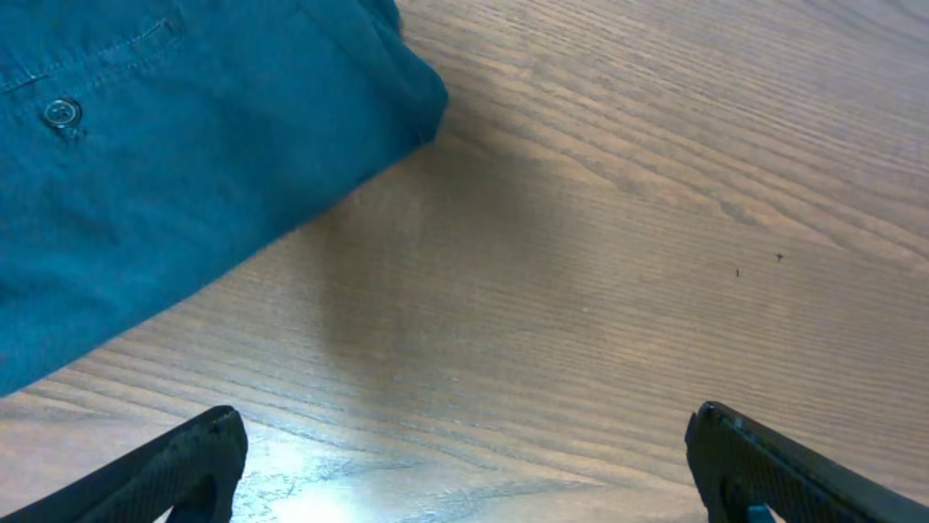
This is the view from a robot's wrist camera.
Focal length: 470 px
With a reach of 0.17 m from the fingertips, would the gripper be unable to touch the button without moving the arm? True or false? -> true
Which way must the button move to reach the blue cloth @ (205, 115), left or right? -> right
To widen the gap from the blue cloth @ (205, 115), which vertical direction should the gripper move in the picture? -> down
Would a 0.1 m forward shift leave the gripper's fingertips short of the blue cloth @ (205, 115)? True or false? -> true
